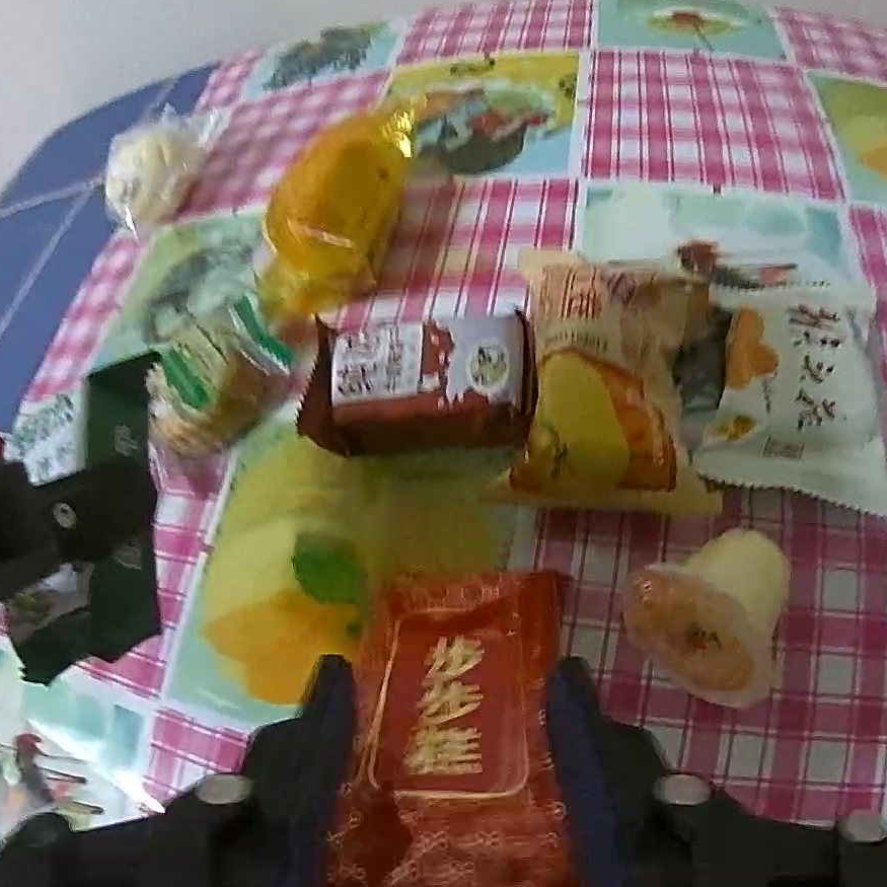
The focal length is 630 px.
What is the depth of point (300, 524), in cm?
21.6
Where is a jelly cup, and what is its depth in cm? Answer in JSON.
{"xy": [713, 615], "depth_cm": 13.7}
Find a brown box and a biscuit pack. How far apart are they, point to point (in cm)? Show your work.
Brown box: at (424, 387), depth ≈ 19.4 cm
Biscuit pack: at (214, 385), depth ≈ 22.1 cm
Offset in the image plane ≈ 8.1 cm
Depth offset = 22.1 - 19.4 = 2.7 cm
Total distance = sqrt(offset in the image plane^2 + depth offset^2) = sqrt(8.1^2 + 2.7^2) = 8.5 cm
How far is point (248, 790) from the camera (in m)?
0.076
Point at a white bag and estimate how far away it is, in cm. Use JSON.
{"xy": [799, 392], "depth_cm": 16.8}
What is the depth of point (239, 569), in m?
0.216
